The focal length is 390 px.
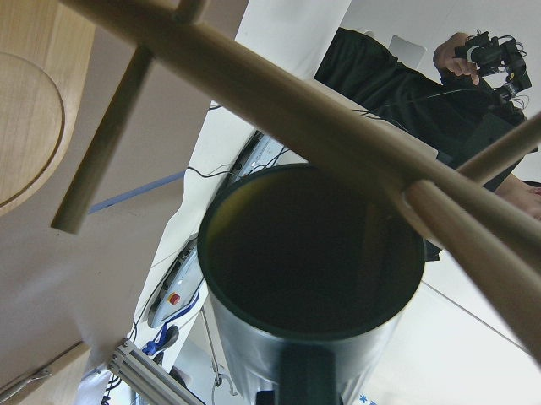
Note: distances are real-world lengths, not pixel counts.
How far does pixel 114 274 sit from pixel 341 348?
0.473m

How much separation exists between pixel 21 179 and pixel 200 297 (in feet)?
3.977

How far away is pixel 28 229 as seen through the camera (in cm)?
33.6

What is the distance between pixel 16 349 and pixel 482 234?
1.619 feet

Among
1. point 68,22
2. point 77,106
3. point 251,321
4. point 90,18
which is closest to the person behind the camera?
point 251,321

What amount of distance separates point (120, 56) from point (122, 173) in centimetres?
13.2

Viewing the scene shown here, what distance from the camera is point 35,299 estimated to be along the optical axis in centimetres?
40.5

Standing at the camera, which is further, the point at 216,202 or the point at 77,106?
the point at 77,106

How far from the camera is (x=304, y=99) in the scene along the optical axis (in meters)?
0.143

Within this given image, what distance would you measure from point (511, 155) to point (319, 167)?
68mm

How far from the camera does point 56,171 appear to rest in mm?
324

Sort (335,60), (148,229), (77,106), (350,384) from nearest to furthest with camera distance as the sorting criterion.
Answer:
(350,384)
(77,106)
(148,229)
(335,60)

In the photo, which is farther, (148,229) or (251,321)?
(148,229)

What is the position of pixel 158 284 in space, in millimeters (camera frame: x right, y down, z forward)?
(-290, 207, 1014)

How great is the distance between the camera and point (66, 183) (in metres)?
0.342

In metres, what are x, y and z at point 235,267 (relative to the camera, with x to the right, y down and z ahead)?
(-0.016, 0.028, 0.178)

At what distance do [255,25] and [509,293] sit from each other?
27.32 inches

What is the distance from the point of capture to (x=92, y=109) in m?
0.319

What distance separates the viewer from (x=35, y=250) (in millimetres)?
360

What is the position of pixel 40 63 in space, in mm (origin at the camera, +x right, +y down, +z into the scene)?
(-147, -90, 249)

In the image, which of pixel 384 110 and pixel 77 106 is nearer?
pixel 77 106

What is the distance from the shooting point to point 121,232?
1.558ft

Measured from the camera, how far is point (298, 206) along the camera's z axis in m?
0.173
